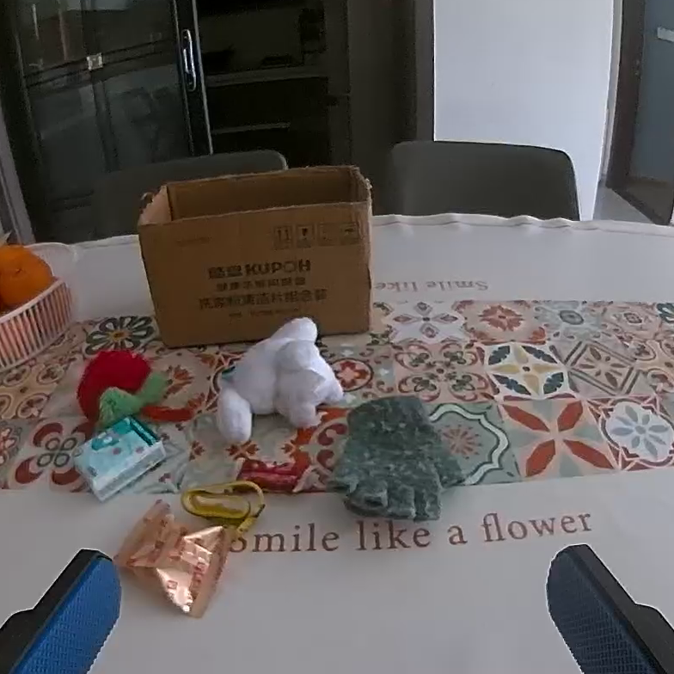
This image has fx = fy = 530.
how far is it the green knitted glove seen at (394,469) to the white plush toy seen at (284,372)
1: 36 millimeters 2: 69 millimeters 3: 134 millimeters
3
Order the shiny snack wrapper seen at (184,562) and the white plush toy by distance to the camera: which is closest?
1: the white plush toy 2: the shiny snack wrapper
2
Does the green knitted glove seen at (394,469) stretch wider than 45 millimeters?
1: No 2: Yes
2
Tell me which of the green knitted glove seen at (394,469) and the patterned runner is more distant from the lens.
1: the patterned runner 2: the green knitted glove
1
